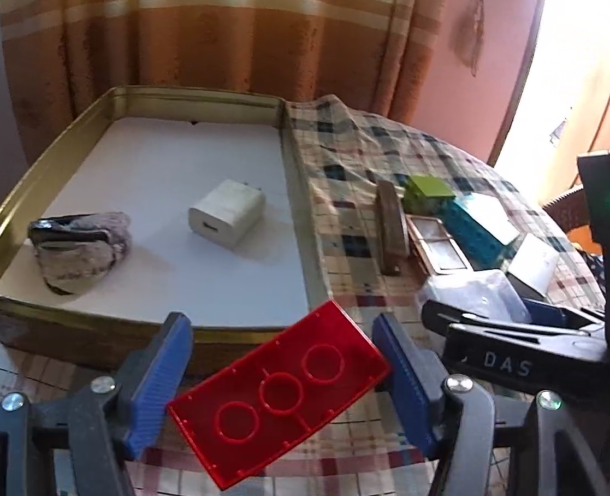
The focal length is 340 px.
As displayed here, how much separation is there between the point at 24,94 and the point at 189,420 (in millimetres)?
770

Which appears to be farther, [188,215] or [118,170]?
[118,170]

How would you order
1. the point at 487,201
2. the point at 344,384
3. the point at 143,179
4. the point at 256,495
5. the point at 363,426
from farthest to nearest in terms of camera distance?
the point at 487,201 > the point at 143,179 > the point at 363,426 > the point at 256,495 > the point at 344,384

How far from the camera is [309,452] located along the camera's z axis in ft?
0.467

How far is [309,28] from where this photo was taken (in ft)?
1.823

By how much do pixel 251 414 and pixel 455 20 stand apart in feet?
3.298

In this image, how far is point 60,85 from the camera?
0.488 meters

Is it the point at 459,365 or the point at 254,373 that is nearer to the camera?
the point at 254,373

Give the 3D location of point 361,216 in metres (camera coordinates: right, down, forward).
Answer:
(0.050, -0.027, 0.291)

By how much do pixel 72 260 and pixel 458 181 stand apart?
391mm

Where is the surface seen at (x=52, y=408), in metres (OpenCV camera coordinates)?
(-0.064, 0.043, 0.060)

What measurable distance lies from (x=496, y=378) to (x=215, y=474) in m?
0.108

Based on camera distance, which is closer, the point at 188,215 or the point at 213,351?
the point at 213,351

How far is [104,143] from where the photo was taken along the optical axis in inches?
11.16

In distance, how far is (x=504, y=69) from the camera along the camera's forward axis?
825mm

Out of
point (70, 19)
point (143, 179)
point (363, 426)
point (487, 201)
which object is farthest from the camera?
point (70, 19)

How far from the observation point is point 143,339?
0.415 feet

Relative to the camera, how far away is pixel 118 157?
0.272 meters

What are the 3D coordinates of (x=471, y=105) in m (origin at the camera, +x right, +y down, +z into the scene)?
(0.537, -0.442, 0.901)

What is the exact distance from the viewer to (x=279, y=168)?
0.307m

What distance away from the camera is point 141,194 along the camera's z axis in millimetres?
246

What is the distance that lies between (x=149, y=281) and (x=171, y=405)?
0.123 metres

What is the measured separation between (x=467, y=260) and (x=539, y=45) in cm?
112.0
